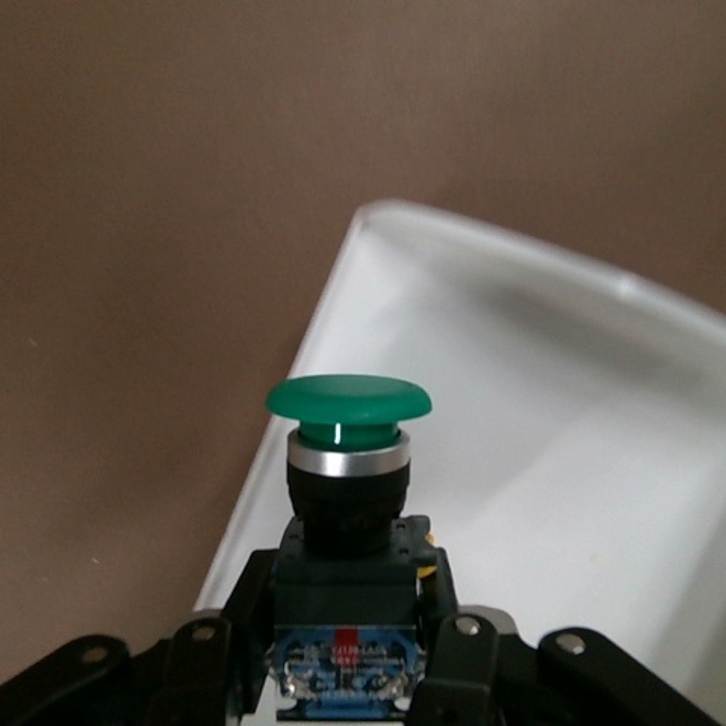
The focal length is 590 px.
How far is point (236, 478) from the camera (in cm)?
28.6
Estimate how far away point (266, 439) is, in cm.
28.2
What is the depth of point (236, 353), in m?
0.28
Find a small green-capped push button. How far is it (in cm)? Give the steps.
Pixel: (344, 412)
Opposite edges: (274, 413), (425, 413)
Size in the image = 425 - 274 = 151 px
Real size ≈ 3.5 cm
Depth = focal length × real size / size in the image = 590 × 3.5 / 151 = 13.7 cm
